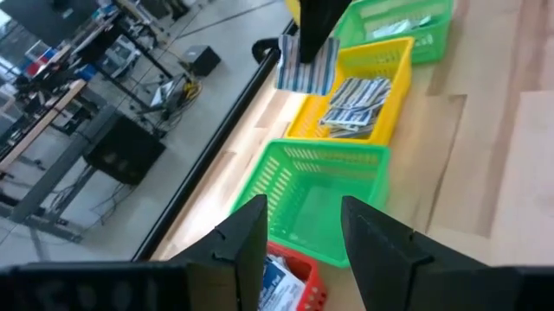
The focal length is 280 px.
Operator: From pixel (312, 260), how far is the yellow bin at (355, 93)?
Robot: Close to 225 mm.
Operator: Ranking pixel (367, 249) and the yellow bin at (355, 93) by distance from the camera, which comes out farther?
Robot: The yellow bin at (355, 93), I'd say.
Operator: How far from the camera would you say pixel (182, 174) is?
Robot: Pixel (182, 174) sits about 2338 mm away.
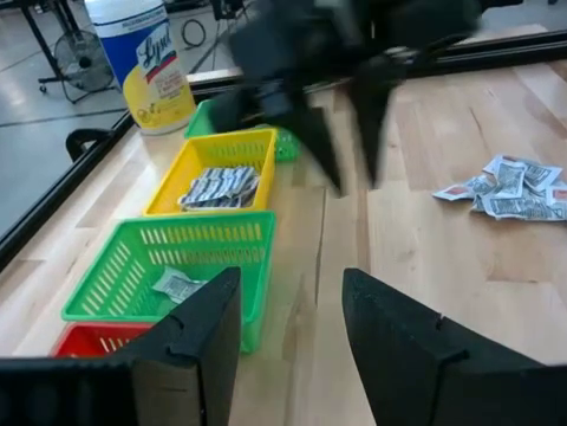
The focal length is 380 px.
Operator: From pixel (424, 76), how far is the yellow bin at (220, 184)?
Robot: Close to 403 mm.
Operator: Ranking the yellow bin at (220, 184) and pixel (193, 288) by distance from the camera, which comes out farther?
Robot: The yellow bin at (220, 184), I'd say.
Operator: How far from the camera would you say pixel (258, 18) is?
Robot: Pixel (258, 18) sits about 202 mm away.
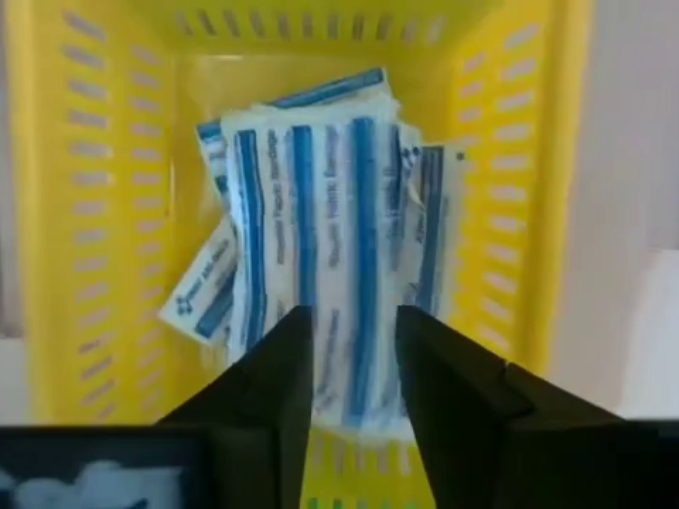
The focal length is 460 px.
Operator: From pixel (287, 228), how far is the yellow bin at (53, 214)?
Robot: Close to 59 mm.
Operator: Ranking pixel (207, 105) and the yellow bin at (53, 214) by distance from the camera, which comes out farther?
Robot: Pixel (207, 105), I'd say.
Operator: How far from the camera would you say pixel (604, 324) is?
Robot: Pixel (604, 324) sits about 159 mm away.
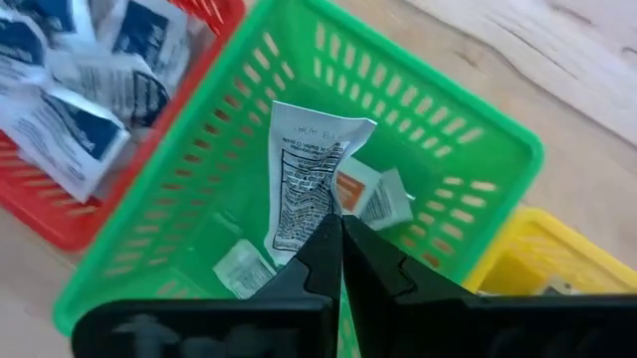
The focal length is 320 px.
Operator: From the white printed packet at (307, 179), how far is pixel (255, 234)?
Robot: Close to 82 mm.
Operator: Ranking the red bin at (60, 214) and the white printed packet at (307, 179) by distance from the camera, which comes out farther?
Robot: The red bin, I'd say.
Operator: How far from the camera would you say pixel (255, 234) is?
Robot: Pixel (255, 234) sits about 169 mm away.
